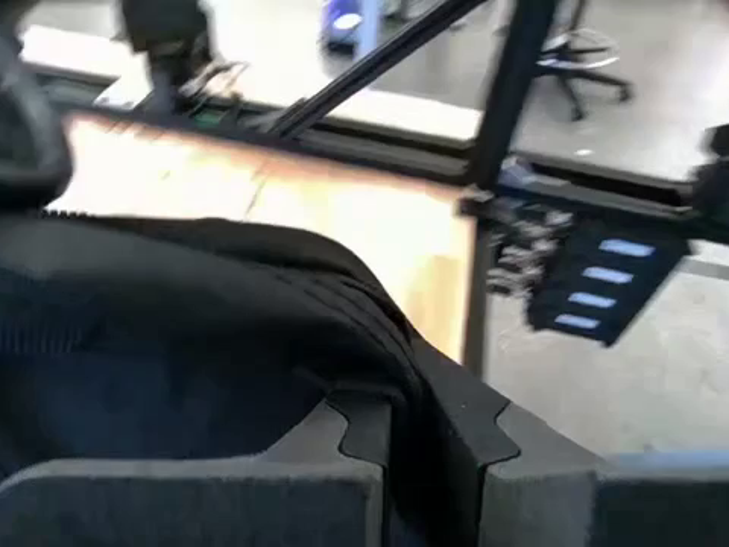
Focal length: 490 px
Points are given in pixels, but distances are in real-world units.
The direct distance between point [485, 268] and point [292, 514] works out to 46 cm.
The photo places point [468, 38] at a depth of 307 cm.
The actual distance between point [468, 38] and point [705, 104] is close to 137 cm.
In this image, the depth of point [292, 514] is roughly 3 cm.
